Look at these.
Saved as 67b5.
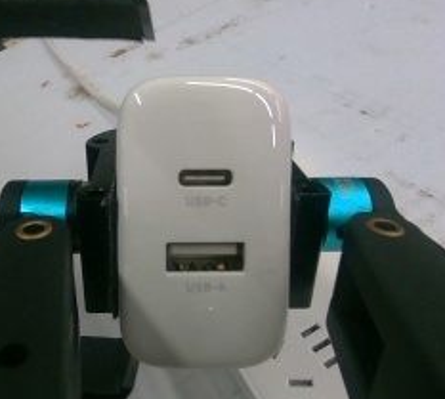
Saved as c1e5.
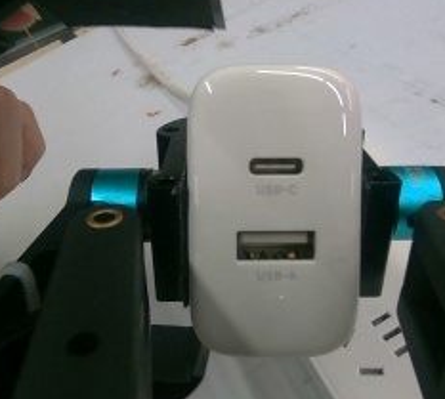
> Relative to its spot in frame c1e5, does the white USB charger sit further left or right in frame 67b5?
Left
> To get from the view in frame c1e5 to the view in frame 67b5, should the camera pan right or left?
Right
